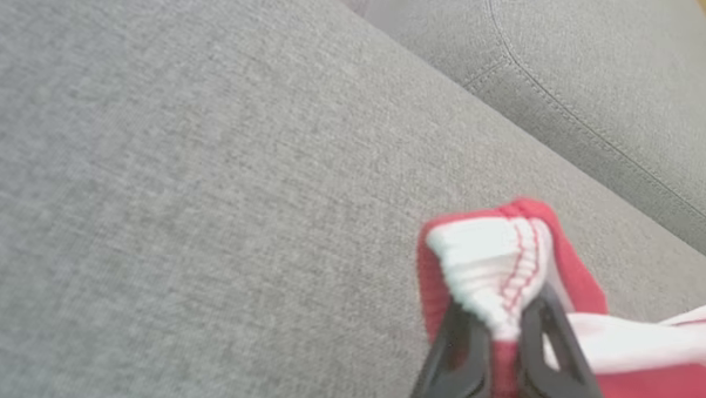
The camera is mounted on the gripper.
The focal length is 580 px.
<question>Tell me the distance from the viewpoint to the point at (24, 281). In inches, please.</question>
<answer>4.3</answer>
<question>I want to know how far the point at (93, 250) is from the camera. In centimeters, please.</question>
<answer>11.8</answer>
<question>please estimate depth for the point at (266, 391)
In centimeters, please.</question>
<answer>11.4</answer>
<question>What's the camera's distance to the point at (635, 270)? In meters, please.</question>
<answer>0.229</answer>
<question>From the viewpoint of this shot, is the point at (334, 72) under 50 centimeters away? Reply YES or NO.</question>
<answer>YES</answer>
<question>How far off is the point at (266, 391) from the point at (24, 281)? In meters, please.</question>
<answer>0.044</answer>
